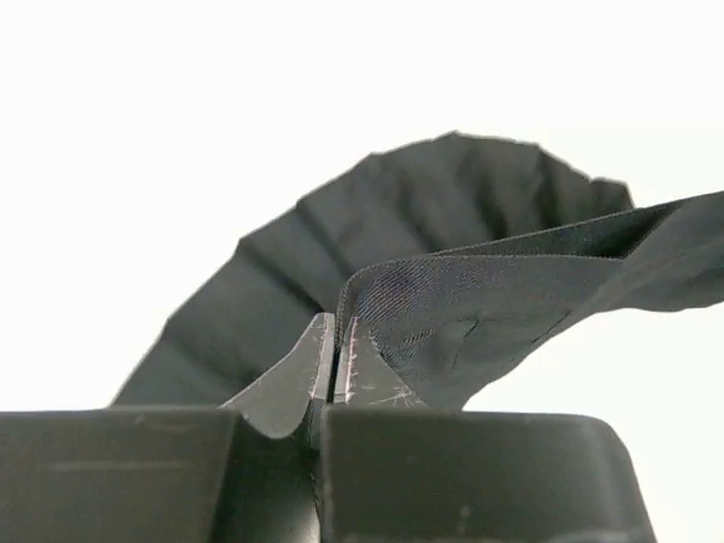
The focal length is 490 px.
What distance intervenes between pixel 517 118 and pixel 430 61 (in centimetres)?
11.0

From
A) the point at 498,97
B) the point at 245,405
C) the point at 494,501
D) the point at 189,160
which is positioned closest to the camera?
the point at 494,501

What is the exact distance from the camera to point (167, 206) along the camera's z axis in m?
0.347

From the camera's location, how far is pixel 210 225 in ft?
1.172

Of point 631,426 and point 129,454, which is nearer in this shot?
point 129,454

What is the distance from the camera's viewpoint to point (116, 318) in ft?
1.057

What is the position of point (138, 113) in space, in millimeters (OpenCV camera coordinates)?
(-161, -113, 348)

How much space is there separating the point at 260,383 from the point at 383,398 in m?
0.024

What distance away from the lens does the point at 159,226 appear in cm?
34.2

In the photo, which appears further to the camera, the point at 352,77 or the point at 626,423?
the point at 626,423

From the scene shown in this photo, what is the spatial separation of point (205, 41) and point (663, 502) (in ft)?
2.045

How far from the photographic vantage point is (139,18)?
0.358 m

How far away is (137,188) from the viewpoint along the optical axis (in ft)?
1.116

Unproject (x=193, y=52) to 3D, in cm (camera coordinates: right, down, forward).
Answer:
(-12.9, -16.7, 37.1)

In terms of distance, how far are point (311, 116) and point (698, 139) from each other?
53.4 cm

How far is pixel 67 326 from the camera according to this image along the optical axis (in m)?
0.310

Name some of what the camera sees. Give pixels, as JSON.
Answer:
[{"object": "clothing", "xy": [445, 208]}]

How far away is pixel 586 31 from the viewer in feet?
1.869
